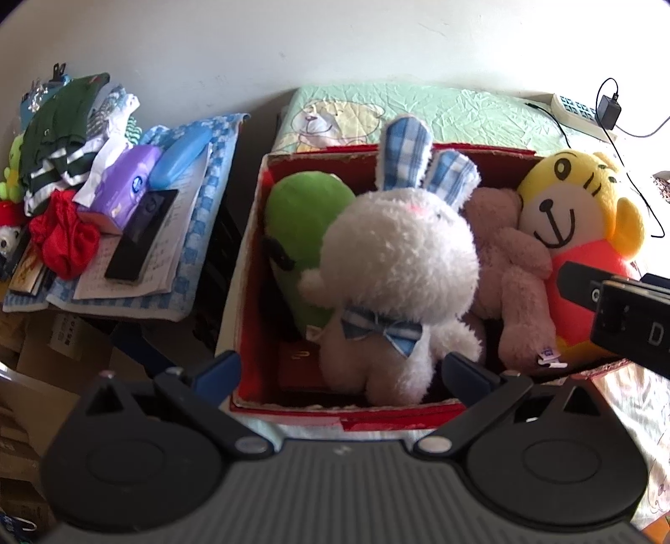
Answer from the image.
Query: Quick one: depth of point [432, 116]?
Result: 18.4 inches
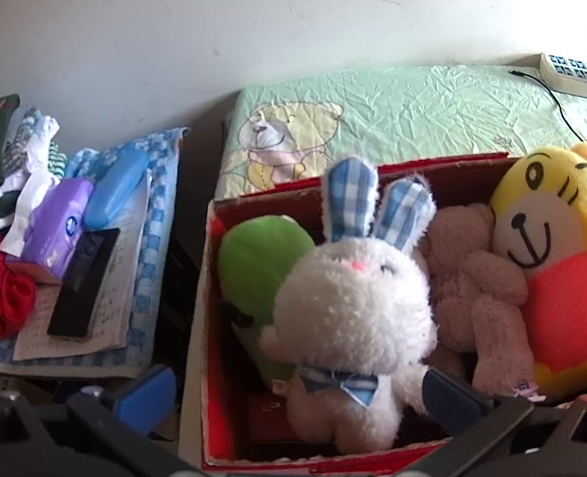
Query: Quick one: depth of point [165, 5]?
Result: 20.1 inches
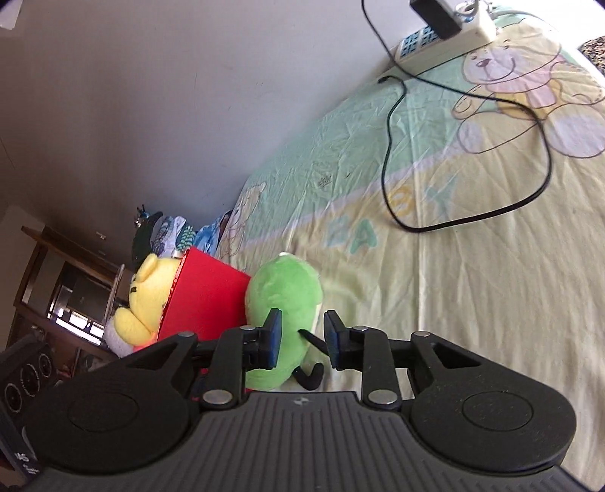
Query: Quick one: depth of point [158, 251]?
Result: 34.3 inches
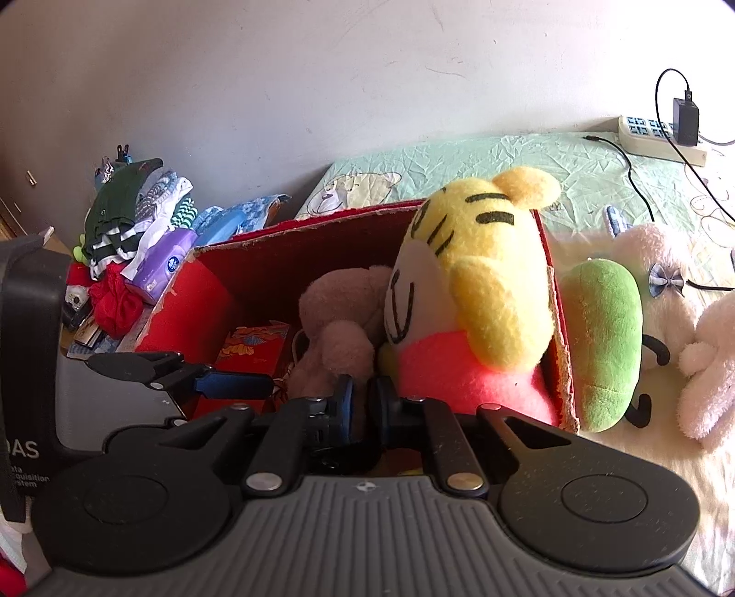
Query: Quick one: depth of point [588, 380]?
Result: 6.6 inches
